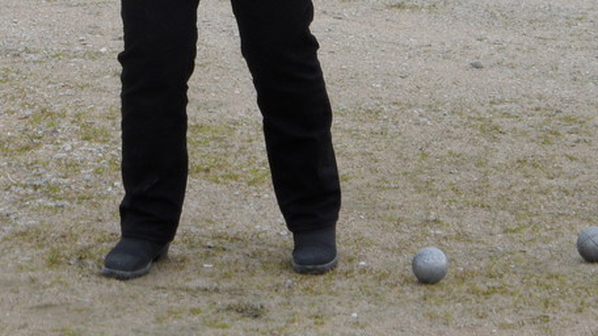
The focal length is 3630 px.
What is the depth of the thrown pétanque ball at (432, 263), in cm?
746.0
